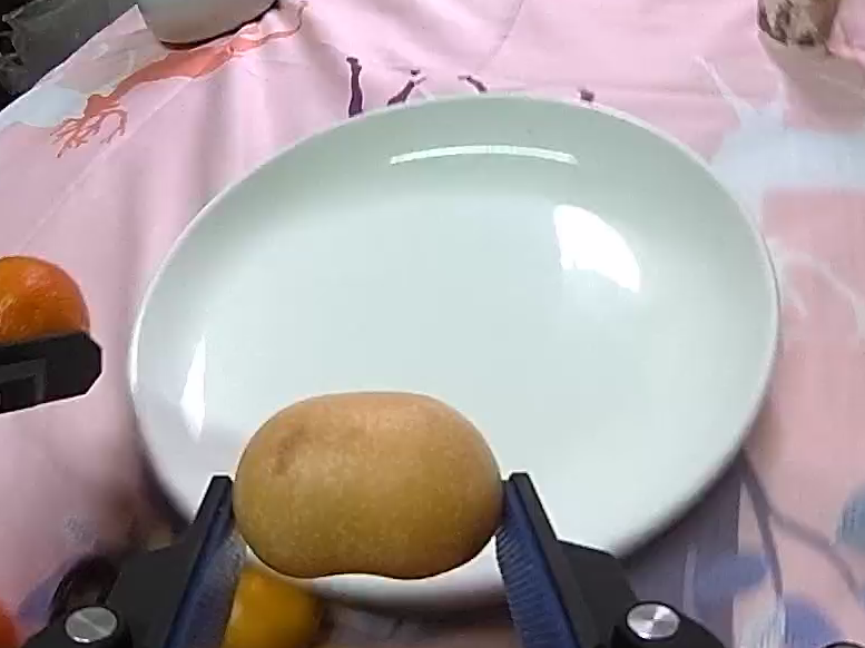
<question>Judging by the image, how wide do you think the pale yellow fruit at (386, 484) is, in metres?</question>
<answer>about 0.030 m</answer>
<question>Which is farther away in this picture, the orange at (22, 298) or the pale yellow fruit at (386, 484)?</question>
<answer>the orange</answer>
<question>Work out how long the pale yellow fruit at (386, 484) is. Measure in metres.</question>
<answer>about 0.045 m</answer>
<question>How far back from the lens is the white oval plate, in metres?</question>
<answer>about 0.285 m</answer>
